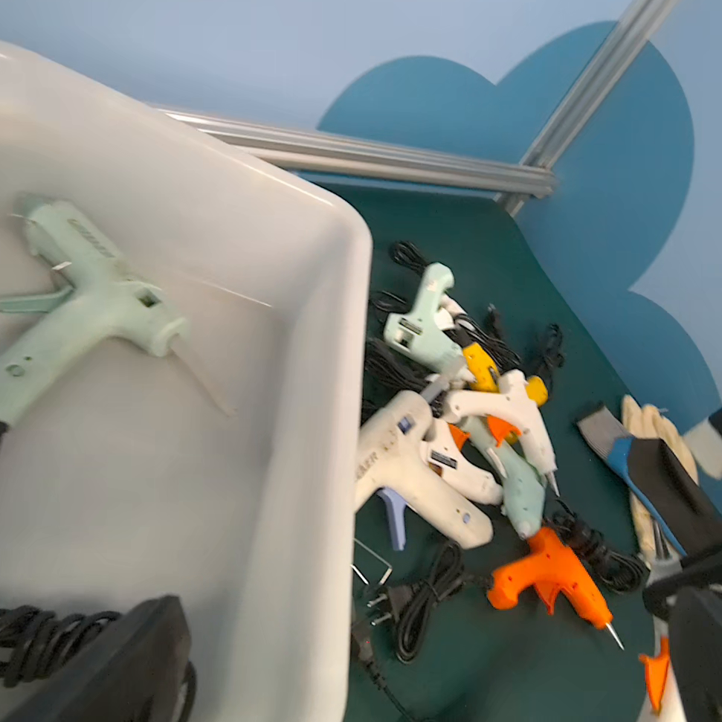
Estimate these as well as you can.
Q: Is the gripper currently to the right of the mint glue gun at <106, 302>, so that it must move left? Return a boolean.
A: True
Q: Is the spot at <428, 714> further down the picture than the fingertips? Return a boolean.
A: True
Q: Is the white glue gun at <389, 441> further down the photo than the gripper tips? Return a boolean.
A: False
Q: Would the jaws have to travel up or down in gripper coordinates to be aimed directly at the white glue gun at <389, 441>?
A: Down
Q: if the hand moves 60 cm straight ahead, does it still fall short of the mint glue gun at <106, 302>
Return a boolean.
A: False
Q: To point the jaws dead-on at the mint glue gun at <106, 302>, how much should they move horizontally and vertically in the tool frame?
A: 22.9 cm to the left; 6.3 cm down
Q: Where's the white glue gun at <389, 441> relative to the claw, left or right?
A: Left
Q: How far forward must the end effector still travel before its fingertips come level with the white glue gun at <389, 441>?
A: 25.2 cm
